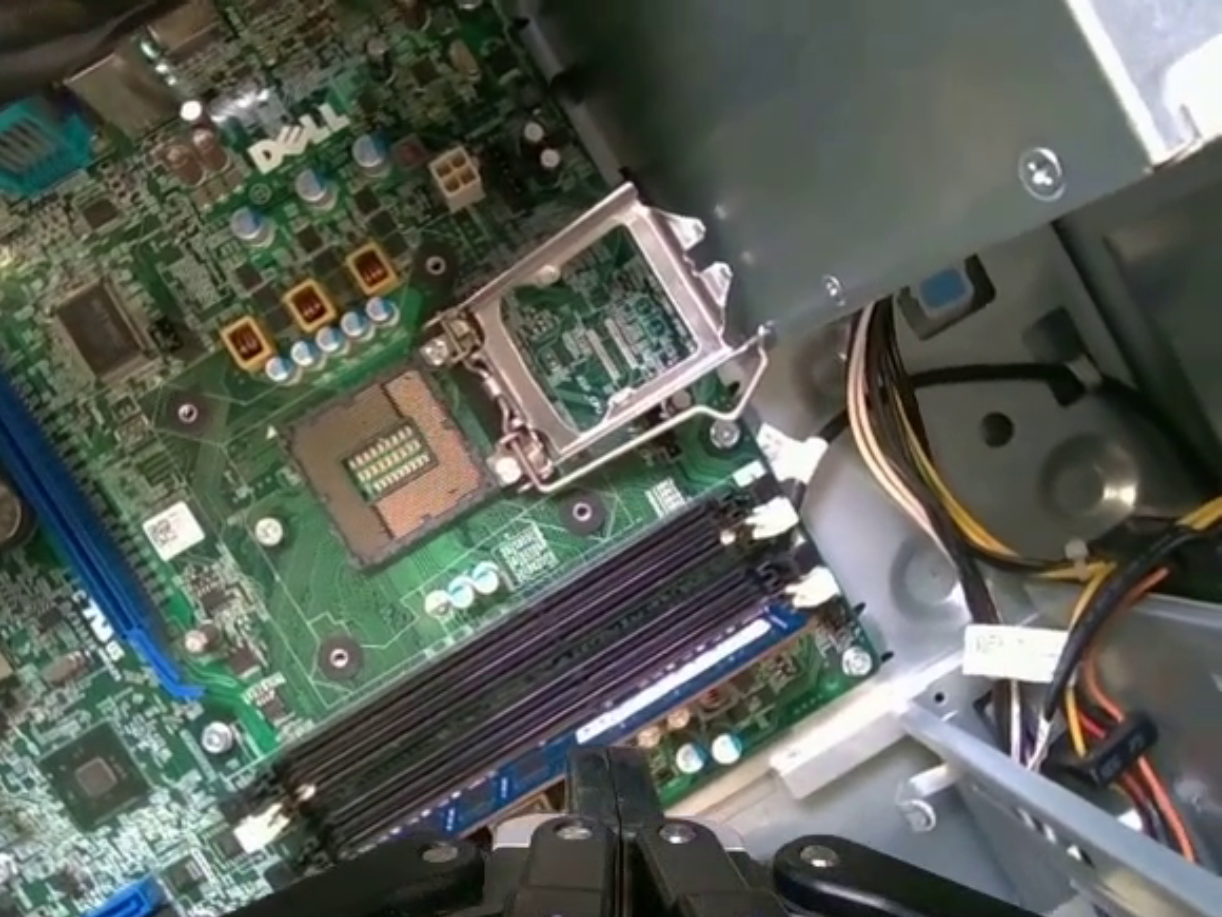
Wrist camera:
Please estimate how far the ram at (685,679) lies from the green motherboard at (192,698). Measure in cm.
12.8 cm.
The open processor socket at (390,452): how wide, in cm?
3.9 cm.
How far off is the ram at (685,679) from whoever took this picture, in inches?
7.7 in.
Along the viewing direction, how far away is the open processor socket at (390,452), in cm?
21.6 cm.
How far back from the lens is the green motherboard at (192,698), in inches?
8.5 in.
